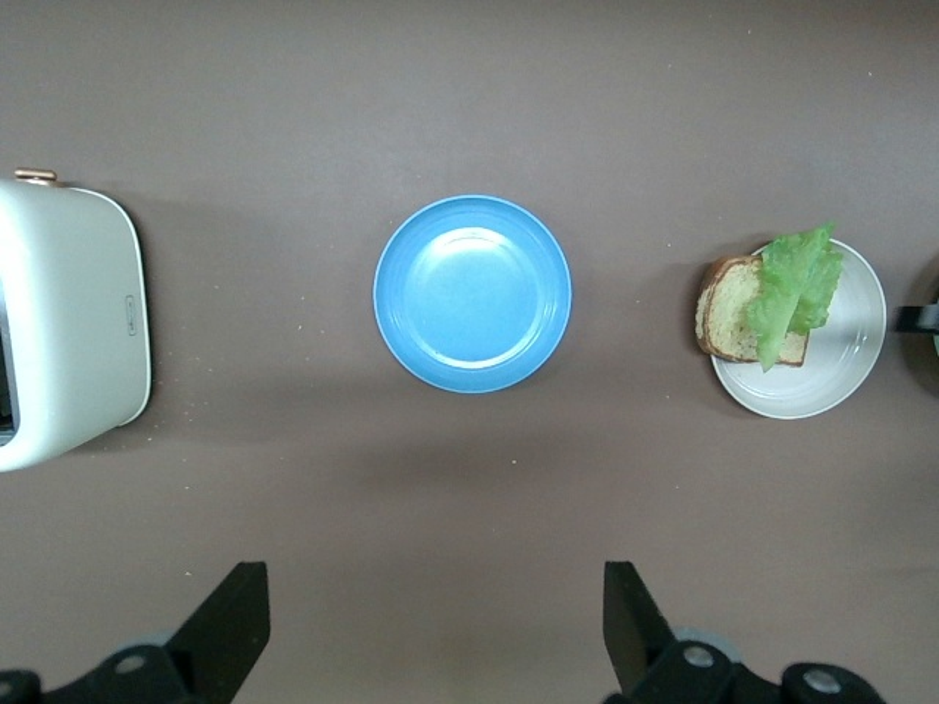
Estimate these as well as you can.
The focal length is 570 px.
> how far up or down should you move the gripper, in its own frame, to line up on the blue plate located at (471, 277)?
up 0.108 meters
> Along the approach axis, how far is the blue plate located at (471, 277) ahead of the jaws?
0.431 meters
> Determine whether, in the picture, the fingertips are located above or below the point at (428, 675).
above
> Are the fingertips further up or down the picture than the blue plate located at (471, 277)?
down
